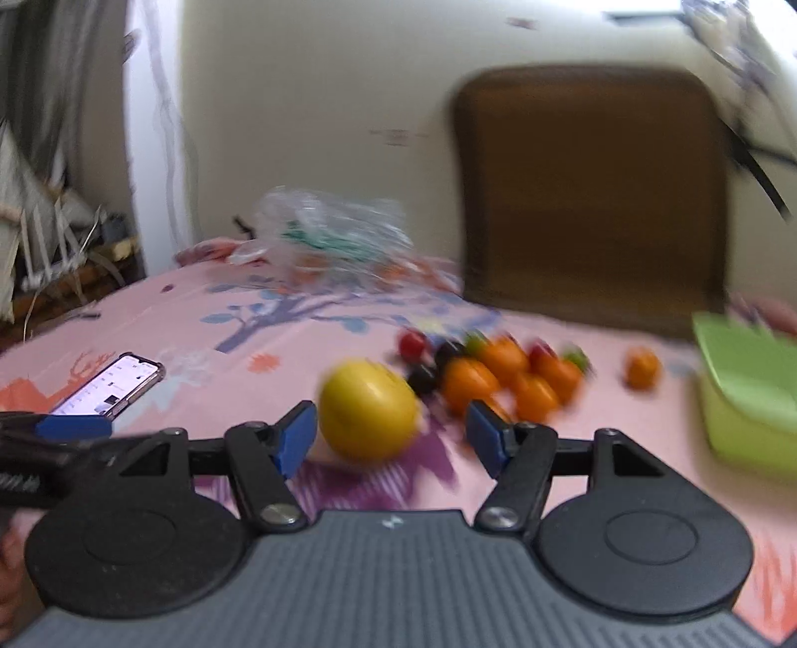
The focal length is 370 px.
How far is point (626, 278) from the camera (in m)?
0.406
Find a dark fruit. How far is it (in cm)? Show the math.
Pixel: (424, 379)
Edges: (414, 366), (433, 392)
Apparent span = √((433 − 414)² + (392 − 366)²) = 32 px
Physical span ≈ 2.4 cm
Depth = focal length × physical span / apparent span = 370 × 2.4 / 32 = 27.8 cm
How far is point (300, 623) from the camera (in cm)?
3.4
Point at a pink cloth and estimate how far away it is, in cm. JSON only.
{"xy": [244, 347], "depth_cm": 35.3}
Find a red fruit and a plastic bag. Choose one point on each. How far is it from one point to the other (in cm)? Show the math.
Red fruit: at (413, 343), depth ≈ 31.4 cm
Plastic bag: at (330, 239), depth ≈ 49.0 cm
Offset across the image ≈ 16.3 cm
Depth offset = 49.0 − 31.4 = 17.6 cm
Straight-line distance = √(offset across the image² + depth offset²) = √(16.3² + 17.6²) = 24.0 cm
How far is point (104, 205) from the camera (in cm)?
69.7
